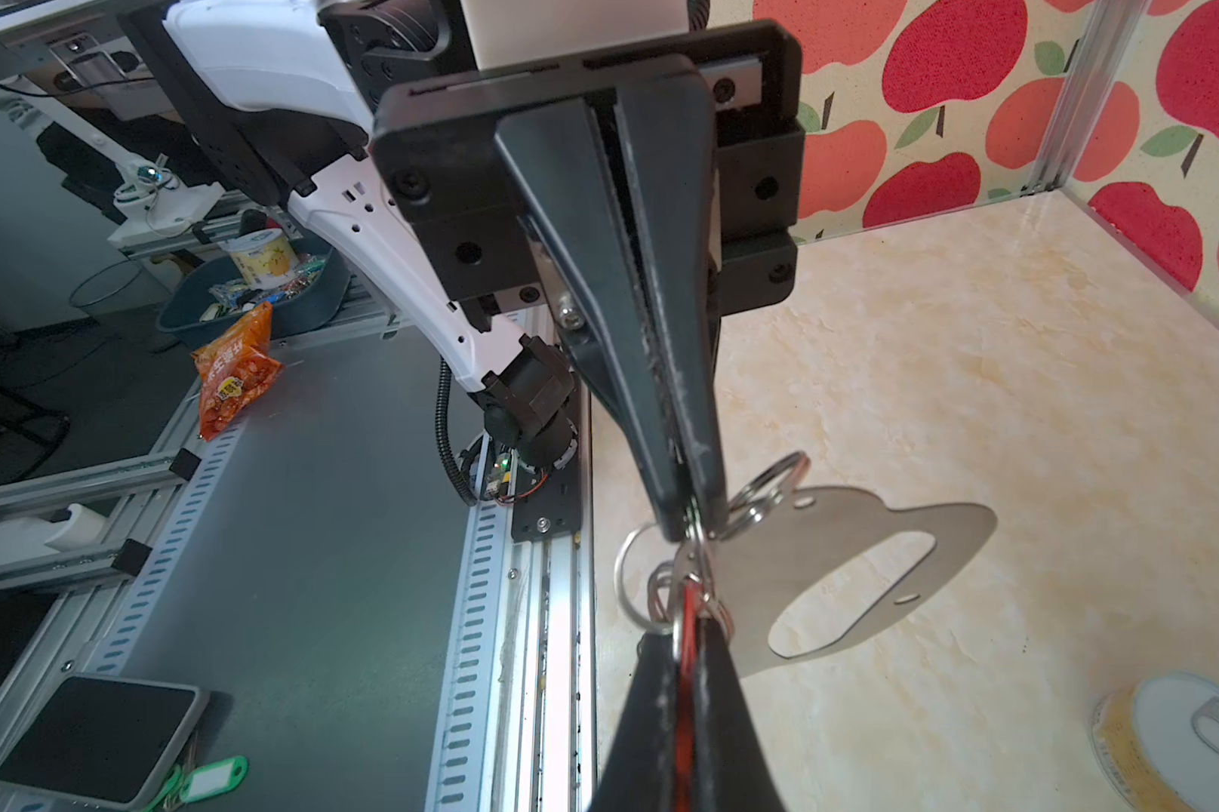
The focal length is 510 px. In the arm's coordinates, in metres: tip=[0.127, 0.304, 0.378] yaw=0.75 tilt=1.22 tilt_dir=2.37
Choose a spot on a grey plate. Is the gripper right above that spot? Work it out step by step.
Grey plate: at (852, 554)
Going straight down, the gripper lands at: (741, 804)
Gap right in the picture ≈ 0.038 m
Gap up in the picture ≈ 0.018 m
Picture right, in the arm's axes = (cos(yaw), sin(yaw)) = (cos(0.75), sin(0.75)) = (0.732, 0.682)
Picture up, in the arm's axes = (-sin(yaw), cos(yaw)) = (-0.682, 0.732)
Move = gap right × picture right + gap up × picture up = 0.038 × (0.732, 0.682) + 0.018 × (-0.682, 0.732) = (0.016, 0.039) m
Goal = tip + move = (0.127, 0.304) + (0.016, 0.039) = (0.143, 0.343) m
Length of the move = √(0.016² + 0.039²) = 0.042 m
Lined up (within 0.02 m)? 0.042 ≥ 0.02, so no
